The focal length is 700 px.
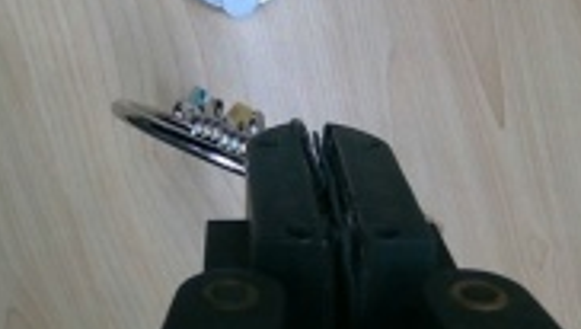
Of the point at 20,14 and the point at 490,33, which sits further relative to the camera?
the point at 490,33

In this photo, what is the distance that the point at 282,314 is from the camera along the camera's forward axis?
70 mm

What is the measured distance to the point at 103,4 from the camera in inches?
13.06

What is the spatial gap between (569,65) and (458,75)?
0.065m

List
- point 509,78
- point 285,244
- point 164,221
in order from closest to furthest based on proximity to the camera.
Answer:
point 285,244
point 164,221
point 509,78

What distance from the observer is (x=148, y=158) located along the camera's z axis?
0.346 m

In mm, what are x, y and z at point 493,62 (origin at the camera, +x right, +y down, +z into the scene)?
(108, -55, 376)

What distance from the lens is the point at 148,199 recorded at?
349 millimetres

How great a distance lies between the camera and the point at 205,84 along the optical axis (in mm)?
347

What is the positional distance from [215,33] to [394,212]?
0.897 ft

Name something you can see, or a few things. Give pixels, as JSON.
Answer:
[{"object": "bracelet", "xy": [193, 126]}]

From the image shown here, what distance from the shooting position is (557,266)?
0.401m

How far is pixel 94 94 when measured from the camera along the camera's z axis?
337 millimetres

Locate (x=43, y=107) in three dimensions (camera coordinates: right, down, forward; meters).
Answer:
(-0.121, -0.028, 0.333)

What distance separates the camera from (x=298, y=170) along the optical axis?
0.099m

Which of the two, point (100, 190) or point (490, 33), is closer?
point (100, 190)

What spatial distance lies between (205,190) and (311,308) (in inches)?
10.91

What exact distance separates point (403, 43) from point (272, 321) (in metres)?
0.312
